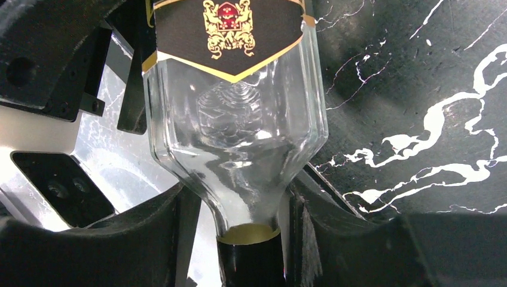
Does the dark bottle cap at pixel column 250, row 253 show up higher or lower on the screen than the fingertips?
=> lower
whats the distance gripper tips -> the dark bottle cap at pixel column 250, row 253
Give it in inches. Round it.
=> 2
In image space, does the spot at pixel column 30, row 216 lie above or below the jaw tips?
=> below
